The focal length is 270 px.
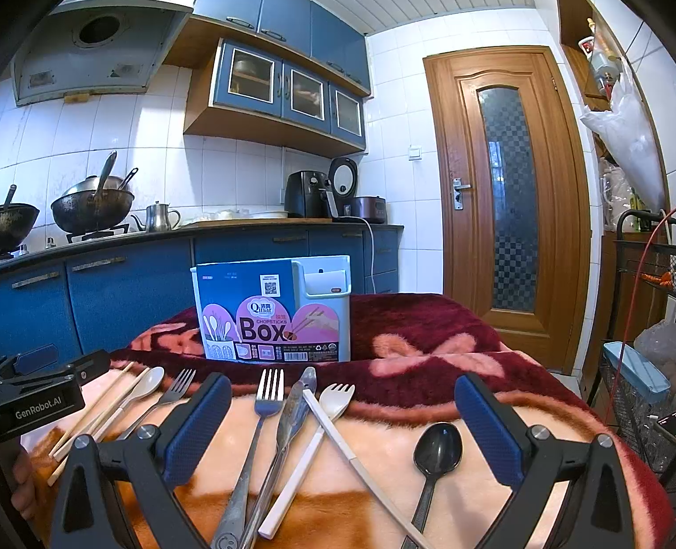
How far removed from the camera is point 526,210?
114.4 centimetres

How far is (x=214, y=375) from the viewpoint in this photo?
3.80 inches

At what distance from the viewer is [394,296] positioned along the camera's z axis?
582 mm

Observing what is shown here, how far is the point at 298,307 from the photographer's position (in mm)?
279

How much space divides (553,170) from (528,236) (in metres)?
0.405

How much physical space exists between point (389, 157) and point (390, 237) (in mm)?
541

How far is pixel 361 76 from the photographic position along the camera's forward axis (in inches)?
57.96

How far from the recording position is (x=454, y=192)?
4.494 feet

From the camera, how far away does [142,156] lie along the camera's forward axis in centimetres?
89.9

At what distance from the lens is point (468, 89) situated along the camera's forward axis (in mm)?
1184

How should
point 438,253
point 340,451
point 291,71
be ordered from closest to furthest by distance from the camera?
point 340,451 → point 291,71 → point 438,253

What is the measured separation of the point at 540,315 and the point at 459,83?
4.618 feet

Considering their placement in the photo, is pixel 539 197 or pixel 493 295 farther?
pixel 493 295

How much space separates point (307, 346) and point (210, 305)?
12.2 cm

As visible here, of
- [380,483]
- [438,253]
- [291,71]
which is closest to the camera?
[380,483]

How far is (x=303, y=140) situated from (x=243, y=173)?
39.0 centimetres

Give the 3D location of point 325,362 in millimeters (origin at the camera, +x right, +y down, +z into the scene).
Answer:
(-13, 96, 283)

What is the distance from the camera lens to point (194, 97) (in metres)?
0.946

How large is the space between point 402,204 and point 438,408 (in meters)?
1.554

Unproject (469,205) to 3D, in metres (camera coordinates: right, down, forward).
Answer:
(0.713, -0.391, 1.327)

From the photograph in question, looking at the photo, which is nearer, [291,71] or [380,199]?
[291,71]

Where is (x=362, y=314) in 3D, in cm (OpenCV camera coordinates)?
(4.1, 6.9, 46.2)

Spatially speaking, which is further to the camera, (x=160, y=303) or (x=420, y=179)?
(x=420, y=179)
